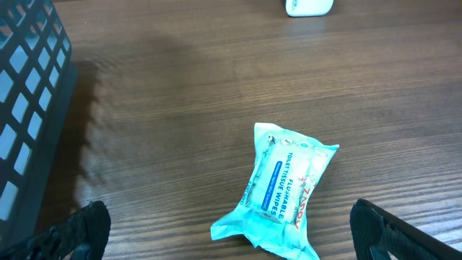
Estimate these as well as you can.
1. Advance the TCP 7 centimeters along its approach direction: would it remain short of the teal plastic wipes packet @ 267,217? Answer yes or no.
no
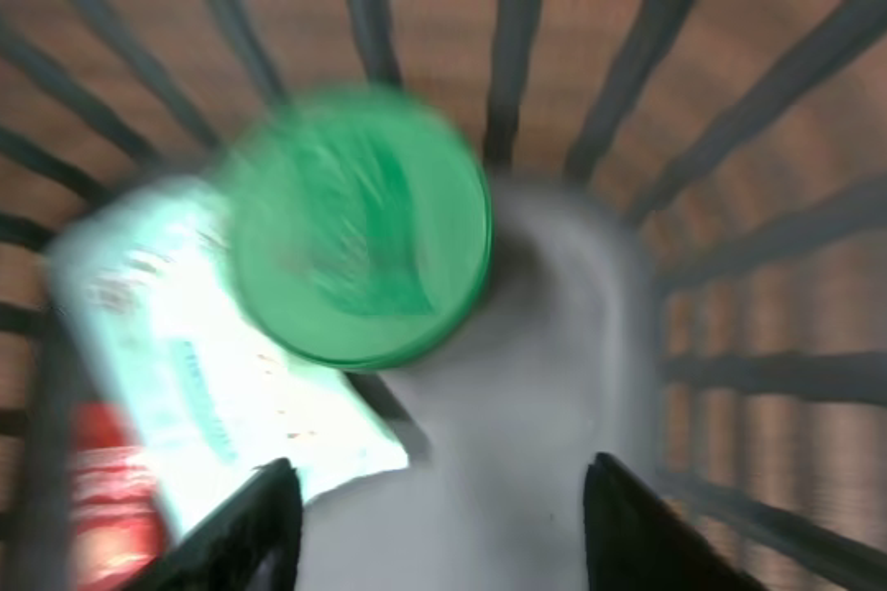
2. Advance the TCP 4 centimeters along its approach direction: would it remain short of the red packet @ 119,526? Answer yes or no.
yes
